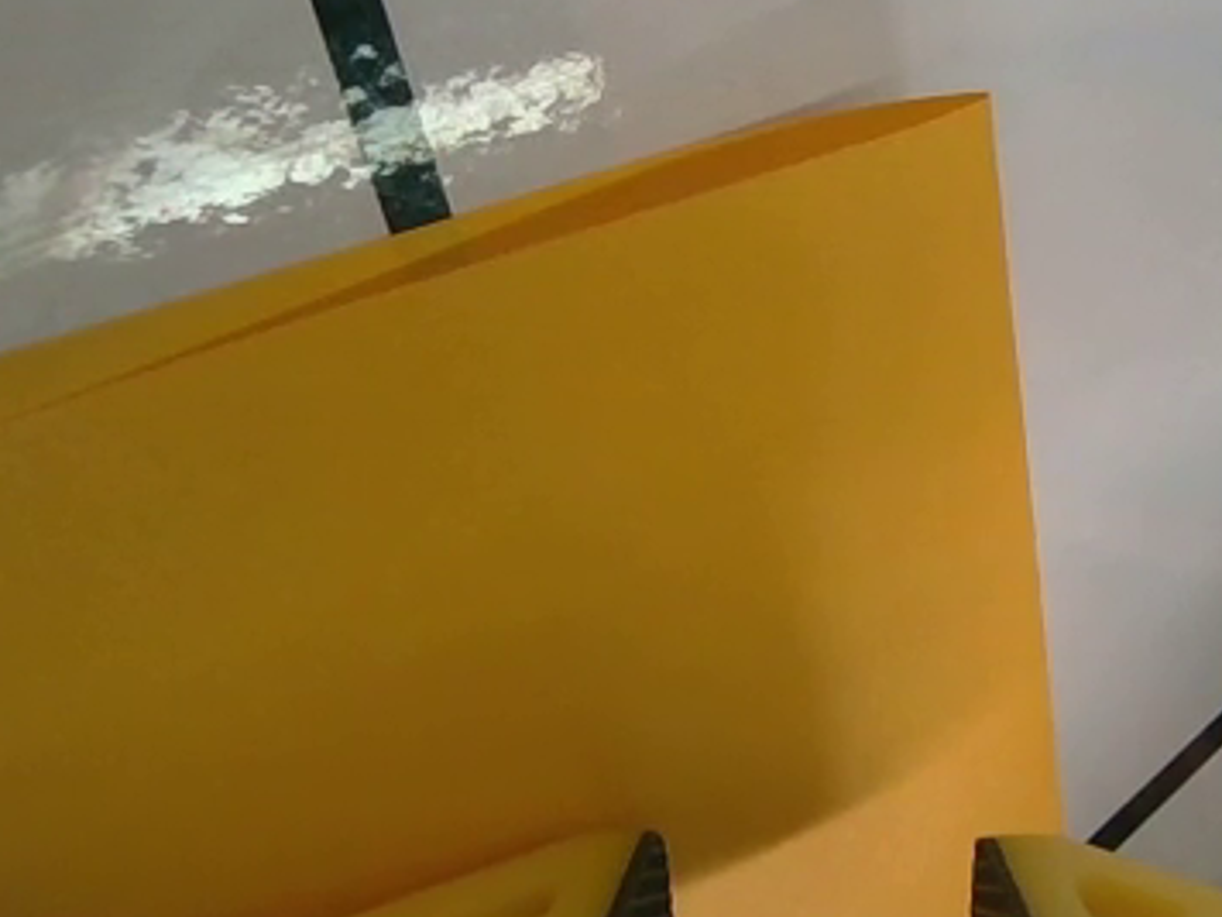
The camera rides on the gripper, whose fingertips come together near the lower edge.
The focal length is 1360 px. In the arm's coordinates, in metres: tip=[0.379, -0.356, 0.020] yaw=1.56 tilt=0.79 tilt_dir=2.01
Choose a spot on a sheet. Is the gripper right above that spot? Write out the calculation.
Sheet: at (396, 599)
Spot straight below the gripper: (769, 865)
Offset right in the image ≈ -0.027 m
Offset up in the image ≈ 0.026 m
Image right, in the arm's axes = (cos(yaw), sin(yaw)) = (cos(1.56), sin(1.56)) = (0.011, 1.000)
Image up, in the arm's axes = (-sin(yaw), cos(yaw)) = (-1.000, 0.011)
Move = offset right · image right + offset up · image up = -0.027 · (0.011, 1.000) + 0.026 · (-1.000, 0.011) = (-0.026, -0.027) m
Goal = tip + move = (0.379, -0.356) + (-0.026, -0.027) = (0.353, -0.383) m
Distance to move = √((-0.026)² + (-0.027)²) = 0.037 m
Lined up (within 0.02 m)? 0.037 ≥ 0.02, so no
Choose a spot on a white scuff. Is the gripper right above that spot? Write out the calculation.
White scuff: at (259, 159)
Spot straight below the gripper: (769, 865)
Offset right in the image ≈ -0.033 m
Offset up in the image ≈ 0.050 m
Image right, in the arm's axes = (cos(yaw), sin(yaw)) = (cos(1.56), sin(1.56)) = (0.011, 1.000)
Image up, in the arm's axes = (-sin(yaw), cos(yaw)) = (-1.000, 0.011)
Move = offset right · image right + offset up · image up = -0.033 · (0.011, 1.000) + 0.050 · (-1.000, 0.011) = (-0.050, -0.032) m
Goal = tip + move = (0.379, -0.356) + (-0.050, -0.032) = (0.329, -0.388) m
Distance to move = √((-0.050)² + (-0.032)²) = 0.059 m
Lined up (within 0.02 m)? 0.059 ≥ 0.02, so no
